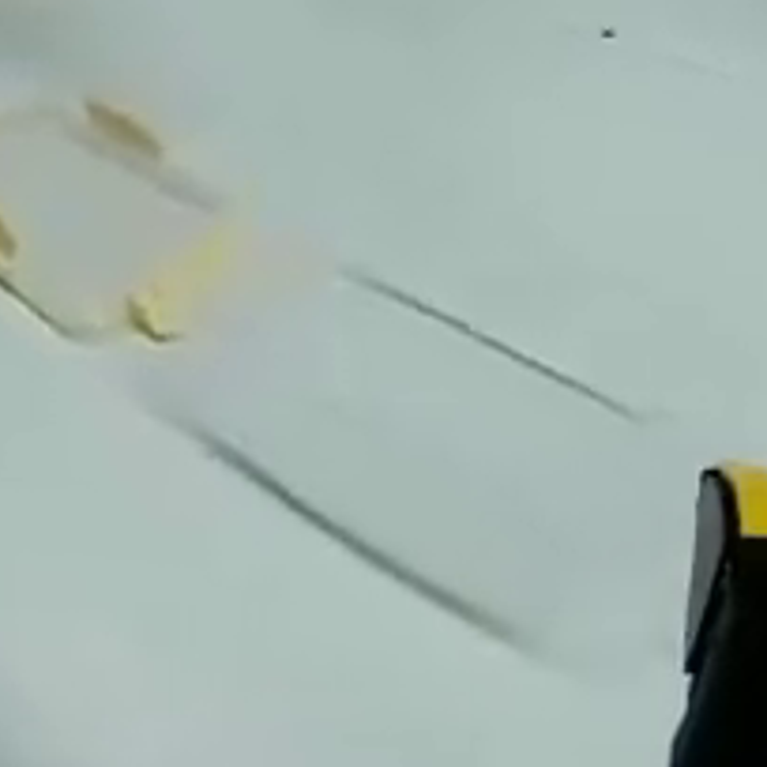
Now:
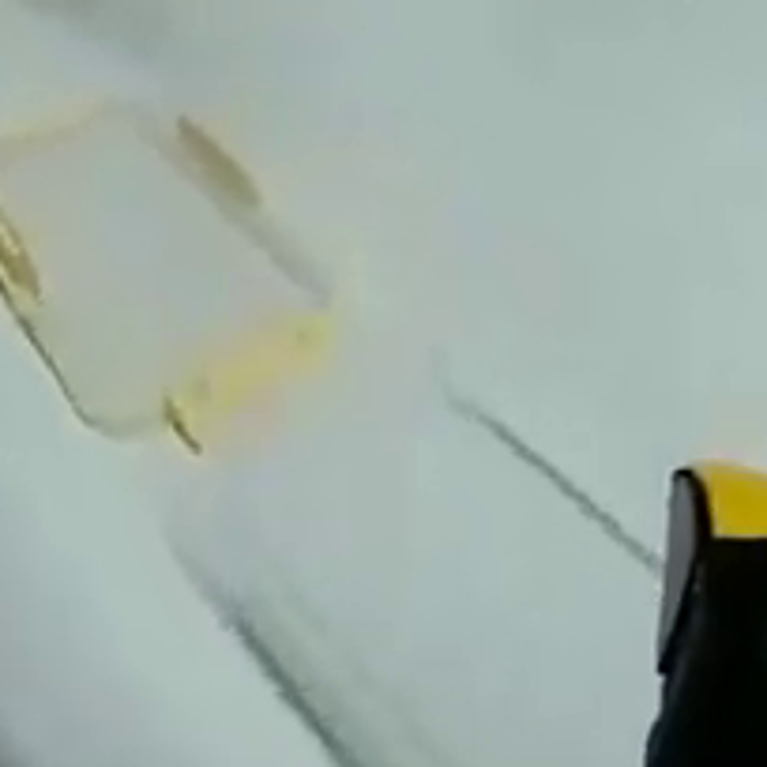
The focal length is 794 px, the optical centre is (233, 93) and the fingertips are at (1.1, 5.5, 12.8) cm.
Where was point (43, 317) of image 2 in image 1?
[15, 268]
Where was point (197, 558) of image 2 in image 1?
[182, 413]
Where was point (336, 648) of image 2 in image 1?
[315, 465]
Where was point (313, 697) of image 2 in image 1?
[301, 494]
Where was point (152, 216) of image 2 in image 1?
[85, 181]
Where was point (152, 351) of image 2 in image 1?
[109, 276]
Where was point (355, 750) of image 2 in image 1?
[345, 526]
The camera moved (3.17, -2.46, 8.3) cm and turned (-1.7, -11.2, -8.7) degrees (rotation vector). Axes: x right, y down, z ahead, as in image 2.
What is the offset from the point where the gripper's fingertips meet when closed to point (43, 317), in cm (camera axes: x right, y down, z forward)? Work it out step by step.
Match in image 1: (15, 268)
Lens distortion: small
Without the rotation = (15, 268) rotated by (1.7, 11.2, 8.7) degrees = (155, 216)
Shift in x = 155 - 43 = 112 px
Pixels from centre = 155 - 233 = -78 px
Depth = (focal length * move right - pixels from centre * move ahead) / shift = (794 * 3.17 - (-78) * 8.3) / 112 = (2516.98 - (-647.4)) / 112 = 3164.38 / 112 = 28.3 cm
Right of the camera ~ -7.1 cm
Down from the camera ~ 8.4 cm
Offset = (right, down, depth) - fingertips = (-7.1, 8.4, 28.3) - (1.1, 5.5, 12.8) = (-8.2, 2.9, 15.5) cm
Would closing now pinch that exact spot? no
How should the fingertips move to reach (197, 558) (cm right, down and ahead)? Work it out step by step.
Match in image 1: (182, 413)
Lens distortion: too large to triangulate
Estimated depth ~ 20.6 cm
Right of the camera ~ -1.1 cm
Down from the camera ~ 13.8 cm
Offset = (right, down, depth) - fingertips = (-1.1, 13.8, 20.6) - (1.1, 5.5, 12.8) = (-2.2, 8.3, 7.8) cm
Would closing now pinch that exact spot? no
